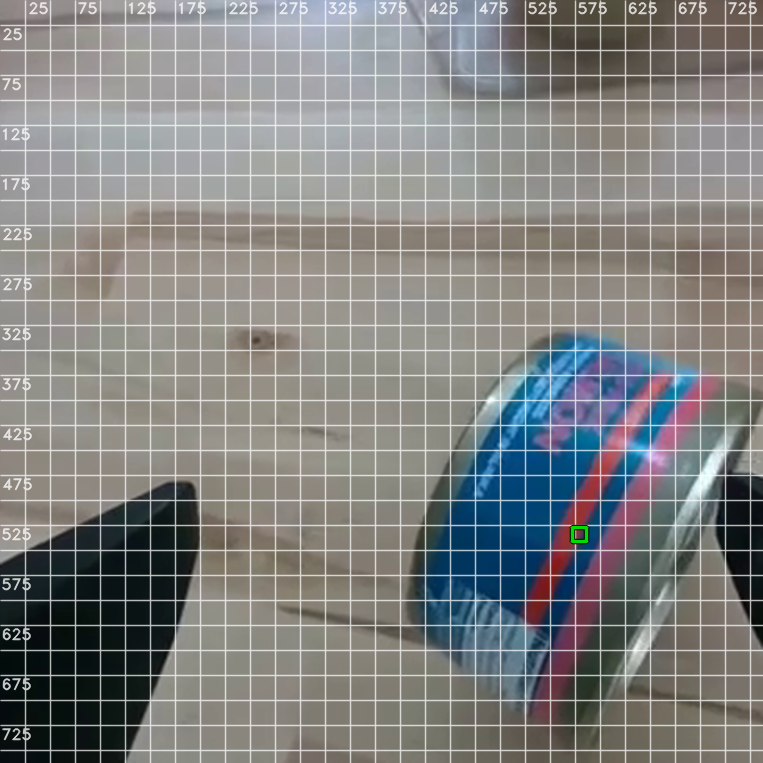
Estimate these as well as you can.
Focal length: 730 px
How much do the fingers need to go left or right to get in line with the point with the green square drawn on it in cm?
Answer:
right by 1.9
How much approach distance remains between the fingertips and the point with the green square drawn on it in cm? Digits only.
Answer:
1.2
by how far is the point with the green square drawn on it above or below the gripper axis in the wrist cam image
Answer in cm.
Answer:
down by 1.1
